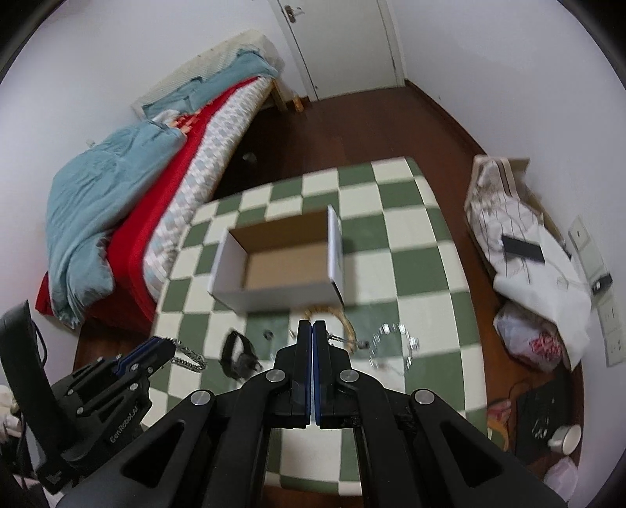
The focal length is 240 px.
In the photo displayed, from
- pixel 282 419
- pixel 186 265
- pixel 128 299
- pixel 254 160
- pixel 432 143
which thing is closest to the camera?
pixel 282 419

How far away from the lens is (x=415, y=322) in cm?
28.1

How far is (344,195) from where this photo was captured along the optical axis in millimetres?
439

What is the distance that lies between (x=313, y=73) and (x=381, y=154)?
1263 millimetres

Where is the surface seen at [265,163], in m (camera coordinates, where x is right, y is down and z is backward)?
(-0.301, -0.668, -1.460)

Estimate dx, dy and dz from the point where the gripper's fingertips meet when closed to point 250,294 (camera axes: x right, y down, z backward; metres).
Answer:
(-0.081, 0.001, -0.180)

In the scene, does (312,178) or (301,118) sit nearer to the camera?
(312,178)

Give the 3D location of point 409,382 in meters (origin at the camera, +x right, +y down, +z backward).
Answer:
(0.116, 0.139, -0.245)

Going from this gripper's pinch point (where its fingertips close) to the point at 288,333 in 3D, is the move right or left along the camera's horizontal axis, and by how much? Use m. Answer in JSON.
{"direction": "left", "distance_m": 0.034}

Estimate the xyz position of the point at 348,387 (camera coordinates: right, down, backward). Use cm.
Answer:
(1.2, 4.0, -7.2)

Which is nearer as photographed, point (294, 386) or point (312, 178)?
point (294, 386)

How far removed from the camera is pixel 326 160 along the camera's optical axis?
4.200 ft

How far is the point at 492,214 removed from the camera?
0.563 meters

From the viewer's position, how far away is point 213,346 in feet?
1.149

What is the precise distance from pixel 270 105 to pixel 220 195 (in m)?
1.238

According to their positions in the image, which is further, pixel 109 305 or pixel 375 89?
pixel 375 89

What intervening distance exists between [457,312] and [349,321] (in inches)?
5.73

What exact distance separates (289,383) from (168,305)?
456 mm

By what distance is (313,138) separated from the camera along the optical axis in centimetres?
147.7

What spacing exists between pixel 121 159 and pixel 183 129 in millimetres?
616

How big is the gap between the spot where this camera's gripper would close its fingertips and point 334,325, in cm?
19.1

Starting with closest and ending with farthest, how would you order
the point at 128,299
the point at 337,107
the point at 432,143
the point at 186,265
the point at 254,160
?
the point at 186,265, the point at 128,299, the point at 432,143, the point at 254,160, the point at 337,107

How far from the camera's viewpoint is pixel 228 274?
367mm

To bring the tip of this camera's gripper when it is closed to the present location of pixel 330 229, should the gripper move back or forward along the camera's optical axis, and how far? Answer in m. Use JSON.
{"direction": "forward", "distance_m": 0.181}

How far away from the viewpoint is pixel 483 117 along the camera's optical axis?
76.7 cm

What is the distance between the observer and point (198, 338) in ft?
1.197

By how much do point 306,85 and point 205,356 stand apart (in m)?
2.297
